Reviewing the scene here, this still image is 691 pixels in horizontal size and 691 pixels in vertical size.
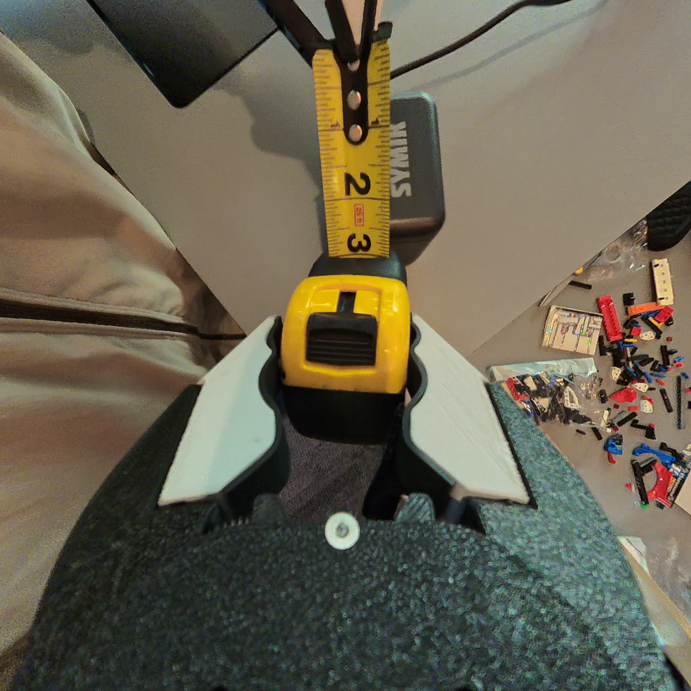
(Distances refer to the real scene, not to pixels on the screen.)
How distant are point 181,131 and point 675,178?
35.7 centimetres

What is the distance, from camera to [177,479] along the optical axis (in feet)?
0.210

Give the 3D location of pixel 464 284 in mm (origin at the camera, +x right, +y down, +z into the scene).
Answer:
(86, -44, 210)

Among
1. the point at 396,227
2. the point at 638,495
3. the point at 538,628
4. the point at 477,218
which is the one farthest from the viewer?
the point at 638,495

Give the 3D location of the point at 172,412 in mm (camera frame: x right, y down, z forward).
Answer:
(-48, 19, 81)

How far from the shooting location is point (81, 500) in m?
0.133

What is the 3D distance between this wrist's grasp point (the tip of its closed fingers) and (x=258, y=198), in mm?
127

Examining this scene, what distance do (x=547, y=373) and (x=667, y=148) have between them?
41.6 cm

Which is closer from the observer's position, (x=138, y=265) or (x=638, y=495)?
(x=138, y=265)

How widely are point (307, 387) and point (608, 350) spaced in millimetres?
702

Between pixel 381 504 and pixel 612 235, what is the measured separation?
0.814 feet

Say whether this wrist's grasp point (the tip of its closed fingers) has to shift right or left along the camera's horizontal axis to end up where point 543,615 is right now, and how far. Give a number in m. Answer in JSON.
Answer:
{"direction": "right", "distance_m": 0.029}

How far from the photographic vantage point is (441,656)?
3.9 cm

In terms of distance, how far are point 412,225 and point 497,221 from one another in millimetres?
98

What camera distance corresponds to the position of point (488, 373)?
56.1cm

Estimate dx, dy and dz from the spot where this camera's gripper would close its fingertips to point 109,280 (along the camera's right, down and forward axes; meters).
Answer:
(-0.133, -0.022, 0.012)

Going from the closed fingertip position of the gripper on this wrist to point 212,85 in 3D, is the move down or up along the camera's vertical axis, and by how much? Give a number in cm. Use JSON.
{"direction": "up", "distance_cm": 17.6}

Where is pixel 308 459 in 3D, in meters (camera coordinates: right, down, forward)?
(-0.159, 0.490, 1.247)

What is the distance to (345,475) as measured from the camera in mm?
1244

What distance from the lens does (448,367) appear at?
9.6 centimetres

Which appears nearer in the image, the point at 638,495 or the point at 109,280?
the point at 109,280

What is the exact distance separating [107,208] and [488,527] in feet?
0.753

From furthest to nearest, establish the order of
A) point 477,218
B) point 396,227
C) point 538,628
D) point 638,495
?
point 638,495
point 477,218
point 396,227
point 538,628

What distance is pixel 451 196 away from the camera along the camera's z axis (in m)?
0.210

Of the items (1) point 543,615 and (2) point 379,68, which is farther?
(2) point 379,68

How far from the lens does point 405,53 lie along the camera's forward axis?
0.692ft

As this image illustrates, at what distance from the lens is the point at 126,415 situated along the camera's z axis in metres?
0.164
